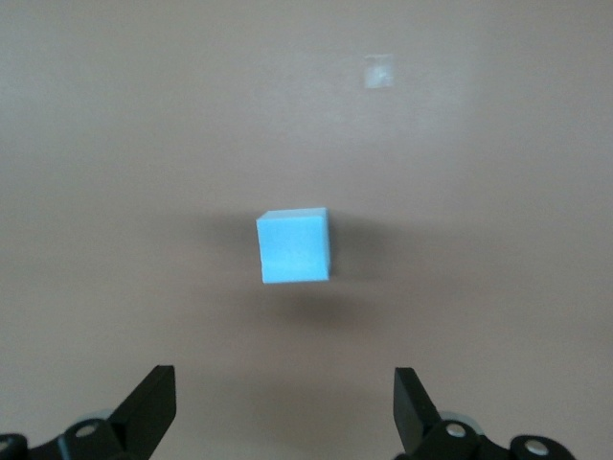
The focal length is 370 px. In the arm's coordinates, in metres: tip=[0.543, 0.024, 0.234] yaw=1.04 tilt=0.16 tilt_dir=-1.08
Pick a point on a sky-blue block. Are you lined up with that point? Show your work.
Sky-blue block: at (292, 235)
Where the gripper would land: (314, 260)
Error right in the picture ≈ -0.018 m
Error up in the picture ≈ 0.023 m
Picture right, in the arm's axes = (cos(yaw), sin(yaw)) = (cos(1.04), sin(1.04)) = (0.506, 0.862)
Picture up, in the arm's axes = (-sin(yaw), cos(yaw)) = (-0.862, 0.506)
Move = error right * picture right + error up * picture up = -0.018 * (0.506, 0.862) + 0.023 * (-0.862, 0.506) = (-0.029, -0.004) m
New position = tip + move = (0.543, 0.024) + (-0.029, -0.004) = (0.514, 0.020) m
Distance to move = sqrt((-0.029)^2 + (-0.004)^2) = 0.029 m
Lined up (within 0.02 m)? 0.029 >= 0.02, so no
